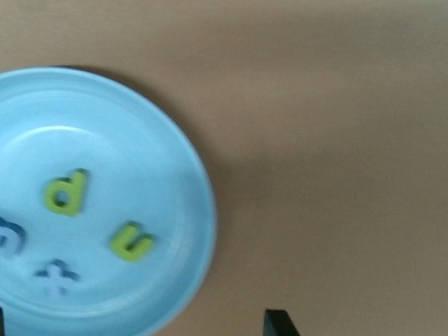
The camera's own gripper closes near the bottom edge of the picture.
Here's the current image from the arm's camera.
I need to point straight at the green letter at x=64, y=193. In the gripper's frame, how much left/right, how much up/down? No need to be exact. 5 cm left, then 3 cm up.
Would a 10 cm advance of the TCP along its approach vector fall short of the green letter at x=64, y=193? Yep.
